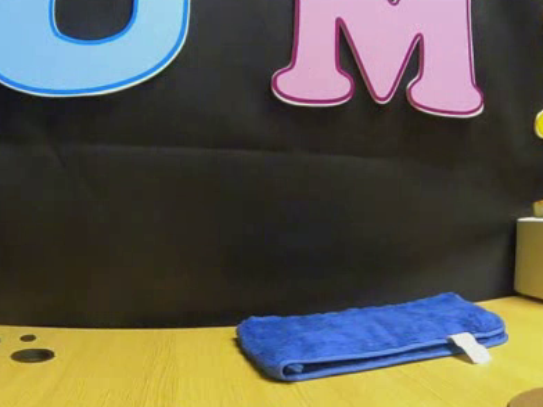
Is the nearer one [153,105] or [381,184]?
[153,105]

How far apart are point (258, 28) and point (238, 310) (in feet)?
1.473

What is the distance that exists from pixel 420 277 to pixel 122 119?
532mm

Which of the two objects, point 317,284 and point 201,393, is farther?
point 317,284

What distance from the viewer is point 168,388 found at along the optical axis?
0.388 metres

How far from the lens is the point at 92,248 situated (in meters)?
0.549

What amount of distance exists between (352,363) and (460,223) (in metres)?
0.376

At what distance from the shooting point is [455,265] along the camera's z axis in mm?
714

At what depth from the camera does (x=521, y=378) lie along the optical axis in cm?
36.8

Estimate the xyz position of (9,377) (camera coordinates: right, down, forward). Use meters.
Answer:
(-0.268, 0.205, 0.368)

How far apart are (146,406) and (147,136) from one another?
36.3 cm

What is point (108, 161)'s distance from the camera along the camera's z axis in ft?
1.744

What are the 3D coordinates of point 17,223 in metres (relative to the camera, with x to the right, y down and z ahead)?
(-0.332, 0.027, 0.512)

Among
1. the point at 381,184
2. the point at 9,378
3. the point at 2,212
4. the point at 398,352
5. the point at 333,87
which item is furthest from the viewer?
the point at 381,184

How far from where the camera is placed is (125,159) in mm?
537

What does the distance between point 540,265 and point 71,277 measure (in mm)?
778

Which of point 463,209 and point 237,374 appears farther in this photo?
point 463,209

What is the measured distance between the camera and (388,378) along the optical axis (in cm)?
41.6

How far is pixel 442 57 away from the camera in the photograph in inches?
24.62

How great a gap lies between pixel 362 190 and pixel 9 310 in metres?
0.548

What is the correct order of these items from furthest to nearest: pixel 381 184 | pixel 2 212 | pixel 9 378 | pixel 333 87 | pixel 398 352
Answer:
pixel 381 184 → pixel 333 87 → pixel 2 212 → pixel 398 352 → pixel 9 378

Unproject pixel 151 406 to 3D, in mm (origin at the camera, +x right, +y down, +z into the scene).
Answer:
(-101, 203, 341)

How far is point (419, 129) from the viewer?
25.26 inches
